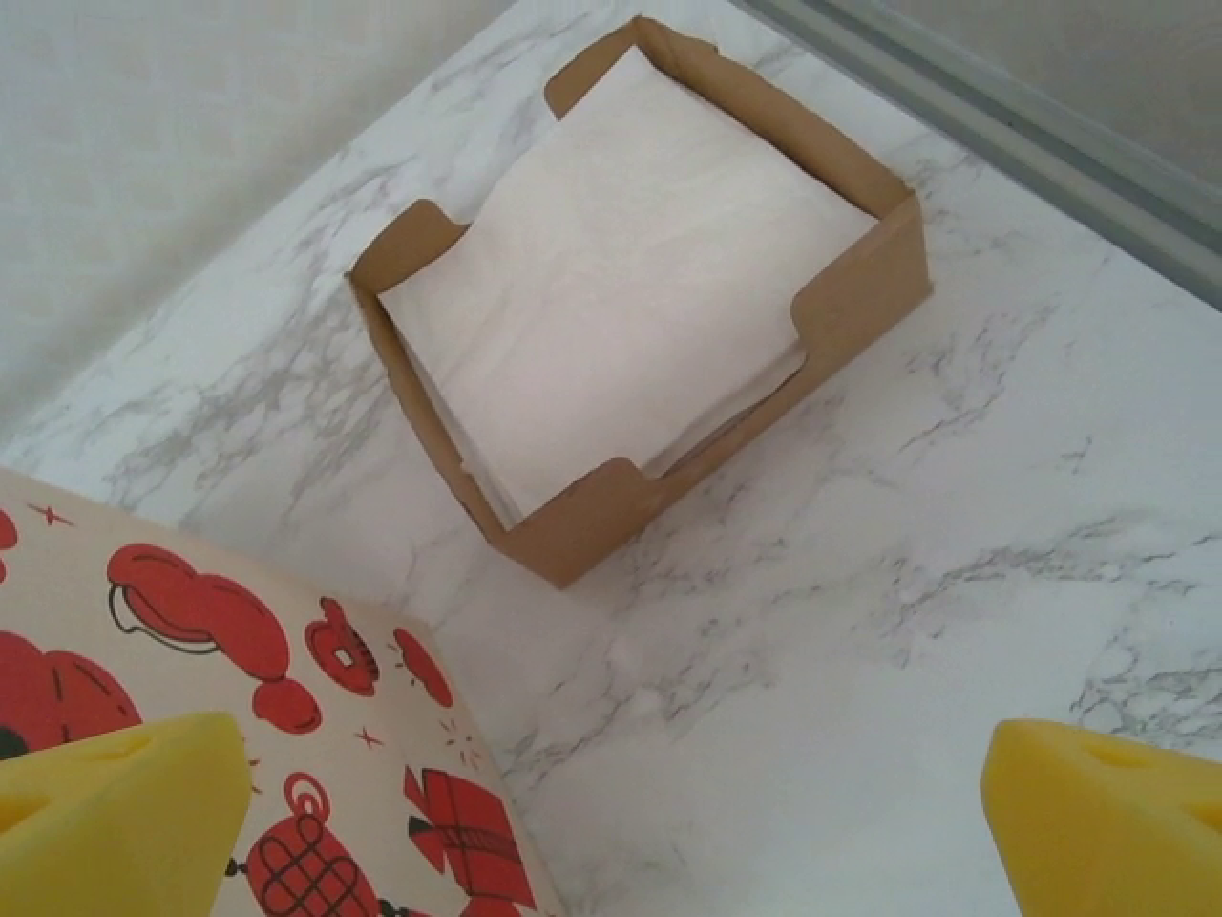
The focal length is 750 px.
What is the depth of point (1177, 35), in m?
0.294
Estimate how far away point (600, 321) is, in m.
0.346
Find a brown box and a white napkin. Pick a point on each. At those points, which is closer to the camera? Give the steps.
Brown box: pixel (875, 281), depth: about 28.8 cm
White napkin: pixel (604, 319), depth: about 34.6 cm
Depths: 28.8 < 34.6
Closer to the camera: brown box
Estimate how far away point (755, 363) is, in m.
0.307
